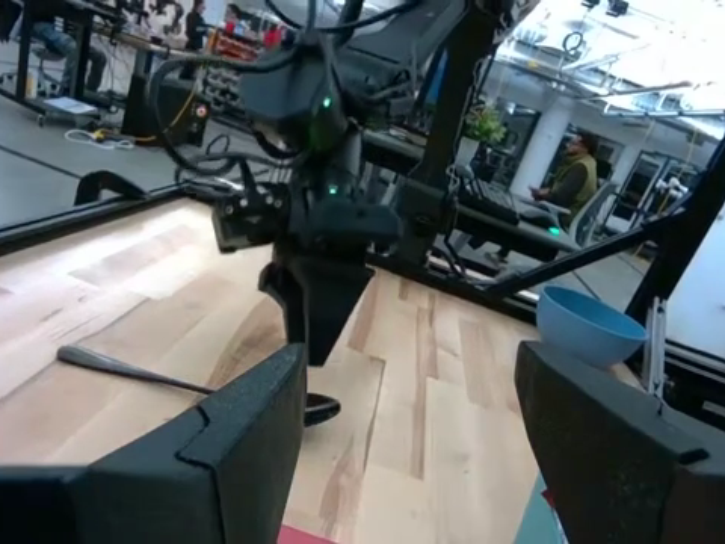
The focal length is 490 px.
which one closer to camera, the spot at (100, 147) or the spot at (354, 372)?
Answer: the spot at (354, 372)
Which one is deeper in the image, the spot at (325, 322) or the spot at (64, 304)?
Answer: the spot at (64, 304)
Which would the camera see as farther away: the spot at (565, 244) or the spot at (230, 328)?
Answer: the spot at (565, 244)
